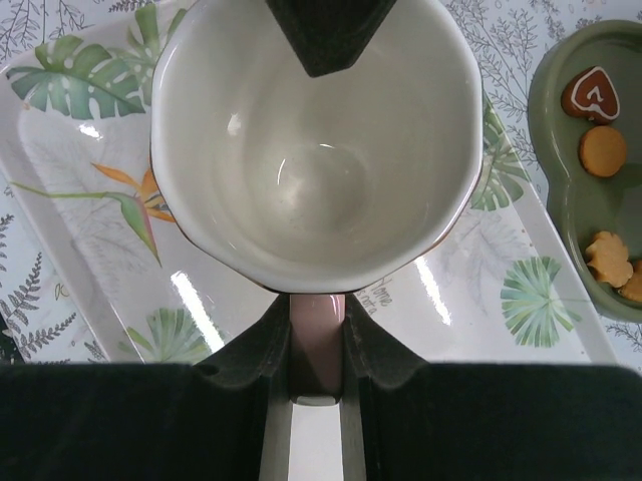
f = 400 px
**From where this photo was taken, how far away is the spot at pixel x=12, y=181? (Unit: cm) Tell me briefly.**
23.0 cm.

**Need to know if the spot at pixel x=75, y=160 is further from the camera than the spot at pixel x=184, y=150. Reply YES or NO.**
YES.

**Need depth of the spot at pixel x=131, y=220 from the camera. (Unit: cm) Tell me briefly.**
It's roughly 24.7 cm from the lens.

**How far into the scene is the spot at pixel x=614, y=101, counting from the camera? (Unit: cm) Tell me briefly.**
The spot at pixel x=614, y=101 sits about 31.9 cm away.

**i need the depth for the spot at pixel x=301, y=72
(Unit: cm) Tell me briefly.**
The depth is 11.9 cm.

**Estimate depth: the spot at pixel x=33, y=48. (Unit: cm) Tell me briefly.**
24.5 cm or so.

